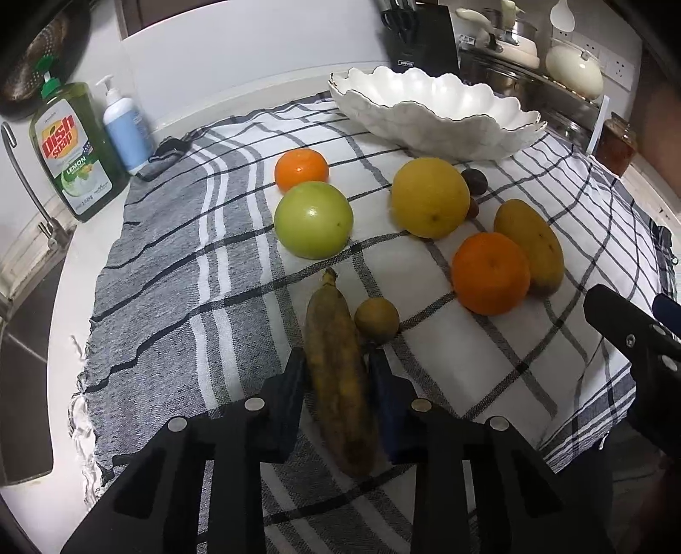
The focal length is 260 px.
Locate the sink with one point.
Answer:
(21, 341)

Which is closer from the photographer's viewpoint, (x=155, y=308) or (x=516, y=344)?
(x=516, y=344)

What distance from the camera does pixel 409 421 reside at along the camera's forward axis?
2.83 inches

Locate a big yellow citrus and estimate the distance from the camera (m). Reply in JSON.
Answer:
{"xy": [430, 196], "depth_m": 0.141}

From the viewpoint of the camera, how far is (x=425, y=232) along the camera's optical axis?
0.516 ft

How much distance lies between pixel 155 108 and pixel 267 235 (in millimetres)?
391

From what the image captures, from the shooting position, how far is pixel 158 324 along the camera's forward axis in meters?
0.146

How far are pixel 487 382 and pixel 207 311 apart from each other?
169mm

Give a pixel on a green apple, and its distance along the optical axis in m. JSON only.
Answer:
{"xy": [313, 219], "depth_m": 0.142}

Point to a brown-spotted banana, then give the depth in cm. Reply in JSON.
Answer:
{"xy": [338, 375], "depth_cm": 10.1}

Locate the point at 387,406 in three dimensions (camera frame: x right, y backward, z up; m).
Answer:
(0.016, -0.078, -0.038)

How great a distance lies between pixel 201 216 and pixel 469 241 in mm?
217

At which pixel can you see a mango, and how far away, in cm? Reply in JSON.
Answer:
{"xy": [530, 245], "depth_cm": 13.4}

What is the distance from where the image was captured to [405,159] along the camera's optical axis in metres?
0.245

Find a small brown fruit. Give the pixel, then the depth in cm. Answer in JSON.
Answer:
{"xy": [376, 319], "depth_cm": 12.7}

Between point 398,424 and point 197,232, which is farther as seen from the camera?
point 197,232

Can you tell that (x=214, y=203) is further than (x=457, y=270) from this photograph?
Yes

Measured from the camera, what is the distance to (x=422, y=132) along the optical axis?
20.2 centimetres

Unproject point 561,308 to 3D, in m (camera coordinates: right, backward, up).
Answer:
(0.161, -0.138, -0.014)

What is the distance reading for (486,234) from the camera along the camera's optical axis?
0.131m

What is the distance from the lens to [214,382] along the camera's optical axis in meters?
0.126

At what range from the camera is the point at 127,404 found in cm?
11.5

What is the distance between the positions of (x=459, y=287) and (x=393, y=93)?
0.370 metres
